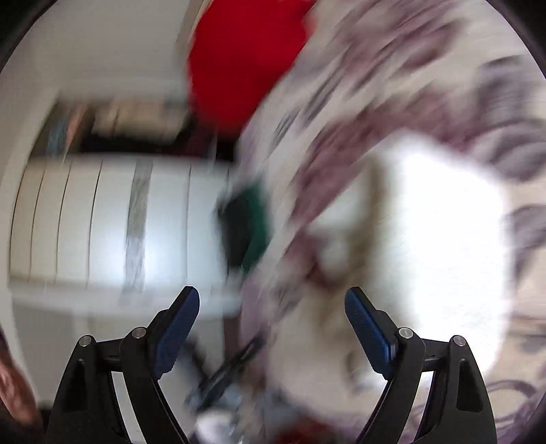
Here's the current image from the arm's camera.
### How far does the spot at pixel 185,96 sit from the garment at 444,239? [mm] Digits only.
1889

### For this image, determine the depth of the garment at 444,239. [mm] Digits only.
183

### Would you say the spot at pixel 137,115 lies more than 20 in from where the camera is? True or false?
true

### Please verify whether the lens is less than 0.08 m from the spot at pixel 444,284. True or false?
false

